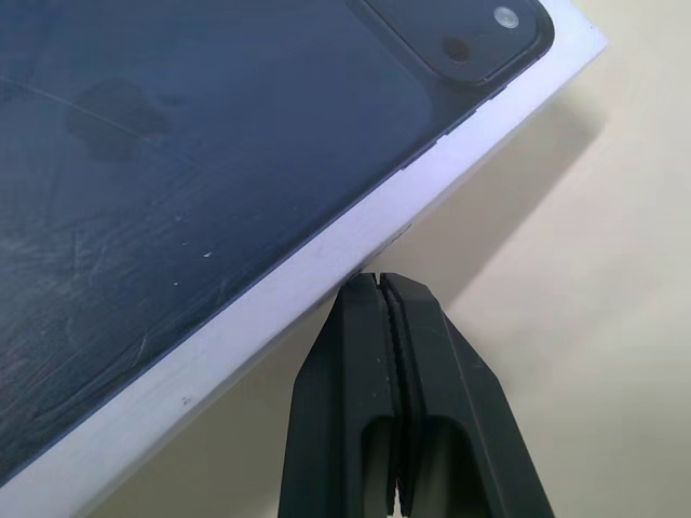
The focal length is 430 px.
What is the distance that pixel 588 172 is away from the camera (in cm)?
14.7

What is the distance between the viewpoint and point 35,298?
73 mm

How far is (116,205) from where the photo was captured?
8.0cm

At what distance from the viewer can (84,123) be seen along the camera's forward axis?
8.4 cm

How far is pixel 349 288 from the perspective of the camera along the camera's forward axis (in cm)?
7.8

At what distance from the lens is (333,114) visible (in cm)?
9.6

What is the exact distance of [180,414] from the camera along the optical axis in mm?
70

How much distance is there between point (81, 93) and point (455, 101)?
0.083m

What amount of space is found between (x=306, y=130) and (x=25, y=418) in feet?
0.242

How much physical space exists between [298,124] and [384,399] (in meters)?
0.061

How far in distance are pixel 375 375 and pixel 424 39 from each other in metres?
0.088

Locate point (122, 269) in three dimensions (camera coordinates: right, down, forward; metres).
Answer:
(-0.039, 0.002, 0.077)

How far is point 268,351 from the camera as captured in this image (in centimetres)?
7.8

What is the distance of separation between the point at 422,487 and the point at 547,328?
82 mm

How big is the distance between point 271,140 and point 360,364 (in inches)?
2.03

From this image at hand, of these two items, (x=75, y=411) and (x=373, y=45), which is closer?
(x=75, y=411)

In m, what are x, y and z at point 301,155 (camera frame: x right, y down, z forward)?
(-0.008, -0.022, 0.092)

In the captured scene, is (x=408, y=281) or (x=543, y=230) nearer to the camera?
(x=408, y=281)

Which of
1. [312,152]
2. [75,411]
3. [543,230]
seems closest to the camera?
[75,411]

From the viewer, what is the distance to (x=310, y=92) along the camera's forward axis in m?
0.096

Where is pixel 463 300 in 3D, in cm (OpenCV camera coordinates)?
(3.6, 1.2, 12.6)

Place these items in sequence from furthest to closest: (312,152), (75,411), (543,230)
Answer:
1. (543,230)
2. (312,152)
3. (75,411)

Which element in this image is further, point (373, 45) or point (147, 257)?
point (373, 45)
